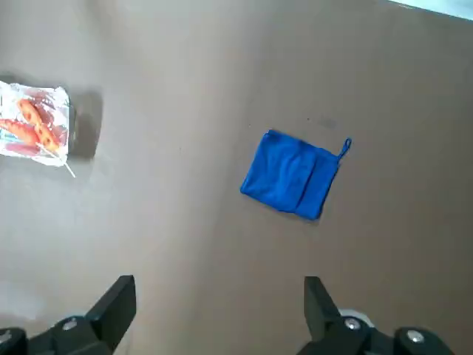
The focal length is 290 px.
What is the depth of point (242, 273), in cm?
62.6
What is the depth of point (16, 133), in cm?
58.4
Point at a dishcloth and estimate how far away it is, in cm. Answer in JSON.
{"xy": [293, 175], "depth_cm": 59.5}
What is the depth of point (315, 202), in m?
0.60
